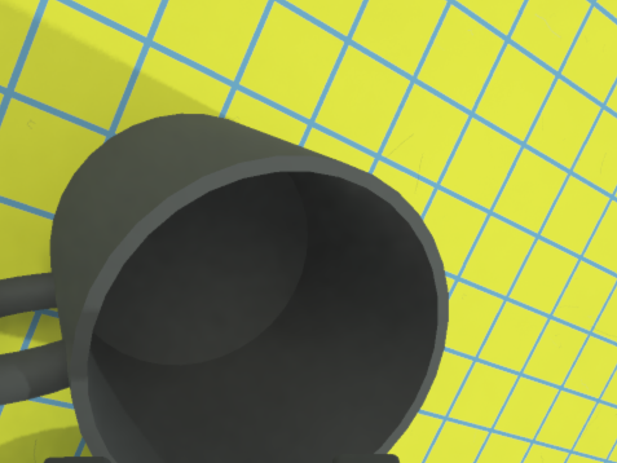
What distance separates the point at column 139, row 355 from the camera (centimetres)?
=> 20.0 cm
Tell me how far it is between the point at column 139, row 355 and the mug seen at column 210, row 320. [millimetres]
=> 25 mm
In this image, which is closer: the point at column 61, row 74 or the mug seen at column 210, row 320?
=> The point at column 61, row 74
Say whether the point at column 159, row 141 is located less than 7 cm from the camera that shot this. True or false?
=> False
